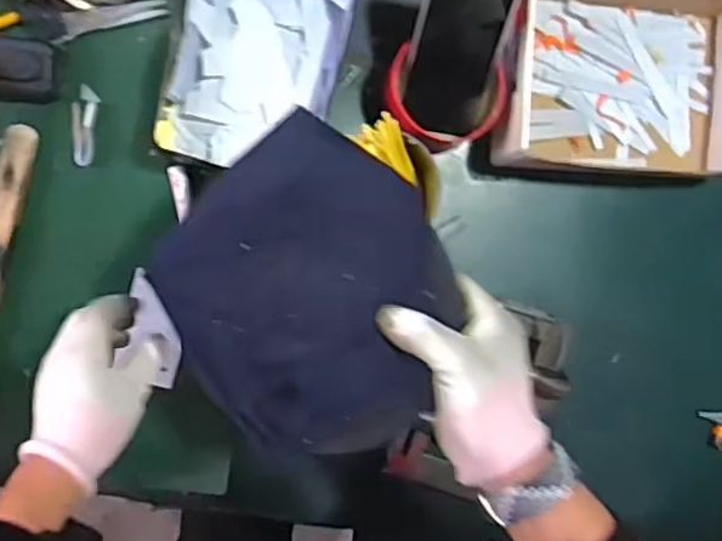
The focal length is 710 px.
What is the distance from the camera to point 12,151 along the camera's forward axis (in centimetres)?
61.9

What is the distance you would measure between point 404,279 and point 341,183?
75 mm

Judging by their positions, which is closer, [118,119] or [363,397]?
[363,397]

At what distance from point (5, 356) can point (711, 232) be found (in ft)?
2.386

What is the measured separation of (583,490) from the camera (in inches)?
17.46

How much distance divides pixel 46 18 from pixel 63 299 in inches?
9.96

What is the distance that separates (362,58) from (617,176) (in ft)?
0.940

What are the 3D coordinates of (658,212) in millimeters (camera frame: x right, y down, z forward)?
(306, -59, 750)

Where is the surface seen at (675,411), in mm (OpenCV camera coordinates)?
(336, 152, 772)

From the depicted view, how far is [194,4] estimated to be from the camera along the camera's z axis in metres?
0.613

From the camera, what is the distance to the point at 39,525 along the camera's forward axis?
0.455 m

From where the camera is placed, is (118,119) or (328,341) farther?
(118,119)

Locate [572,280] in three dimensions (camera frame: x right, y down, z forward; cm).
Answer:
(21.7, 1.1, 74.2)

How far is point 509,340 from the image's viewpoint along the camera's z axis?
460mm

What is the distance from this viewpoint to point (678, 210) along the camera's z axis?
2.482ft

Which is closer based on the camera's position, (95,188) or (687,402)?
(95,188)

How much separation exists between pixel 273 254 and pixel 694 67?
0.520 metres

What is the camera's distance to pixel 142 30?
25.56 inches

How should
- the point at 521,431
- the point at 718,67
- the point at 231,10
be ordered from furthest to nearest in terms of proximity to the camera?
the point at 718,67 > the point at 231,10 > the point at 521,431

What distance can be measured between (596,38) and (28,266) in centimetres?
59.6

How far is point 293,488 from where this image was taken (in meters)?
0.693

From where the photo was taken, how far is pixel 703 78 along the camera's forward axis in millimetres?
752

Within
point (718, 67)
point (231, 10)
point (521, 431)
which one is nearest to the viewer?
point (521, 431)
